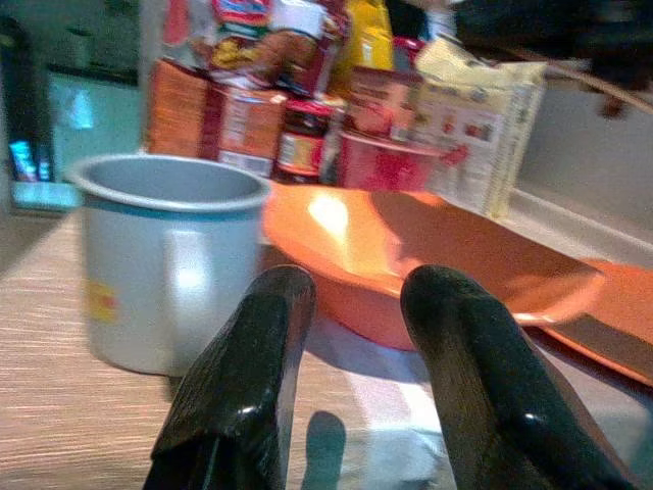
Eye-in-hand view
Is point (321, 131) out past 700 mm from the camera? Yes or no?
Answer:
No.
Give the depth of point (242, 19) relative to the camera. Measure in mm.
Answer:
472 mm.
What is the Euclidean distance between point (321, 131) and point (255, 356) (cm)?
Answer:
46.3 cm.
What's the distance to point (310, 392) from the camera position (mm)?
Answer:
187 mm.
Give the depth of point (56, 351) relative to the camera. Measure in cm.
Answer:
17.7 cm.
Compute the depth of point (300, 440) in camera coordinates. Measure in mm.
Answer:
165 mm.
